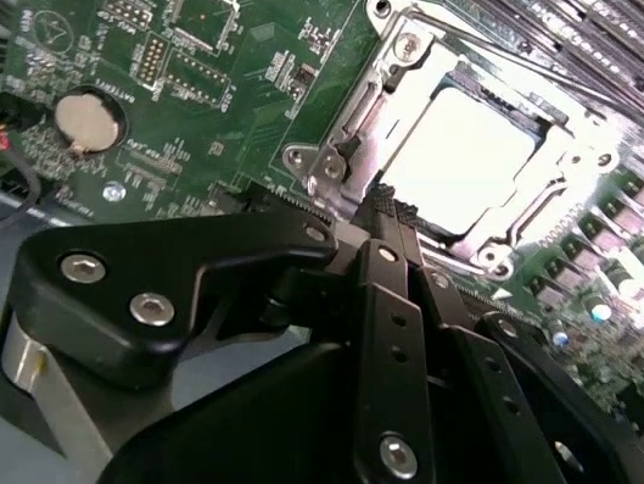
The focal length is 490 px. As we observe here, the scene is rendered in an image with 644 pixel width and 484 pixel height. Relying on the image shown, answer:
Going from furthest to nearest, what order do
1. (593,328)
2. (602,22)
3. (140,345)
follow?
(593,328) → (602,22) → (140,345)

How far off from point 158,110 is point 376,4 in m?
0.079

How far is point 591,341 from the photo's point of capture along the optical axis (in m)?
0.211

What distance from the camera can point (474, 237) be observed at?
0.584 ft

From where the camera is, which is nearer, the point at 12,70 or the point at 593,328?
the point at 12,70

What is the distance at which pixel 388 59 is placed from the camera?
14.8 cm

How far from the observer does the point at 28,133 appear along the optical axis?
17.4 centimetres

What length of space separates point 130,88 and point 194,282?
10.8 centimetres

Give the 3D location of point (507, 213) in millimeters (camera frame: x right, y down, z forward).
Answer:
(67, -10, 173)

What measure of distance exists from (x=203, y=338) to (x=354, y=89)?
0.096 meters

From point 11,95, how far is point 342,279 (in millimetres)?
132

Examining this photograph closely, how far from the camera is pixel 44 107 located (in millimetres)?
168

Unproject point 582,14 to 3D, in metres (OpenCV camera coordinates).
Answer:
(0.078, -0.068, 0.140)

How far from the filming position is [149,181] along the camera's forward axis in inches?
7.11

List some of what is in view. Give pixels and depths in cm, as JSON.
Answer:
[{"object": "cpu", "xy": [464, 157], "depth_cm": 16.0}, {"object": "round coin battery", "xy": [85, 122], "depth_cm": 16.4}]

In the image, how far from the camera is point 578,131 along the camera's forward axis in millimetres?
160

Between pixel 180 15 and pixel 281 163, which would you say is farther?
pixel 281 163

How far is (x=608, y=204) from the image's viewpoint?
175mm
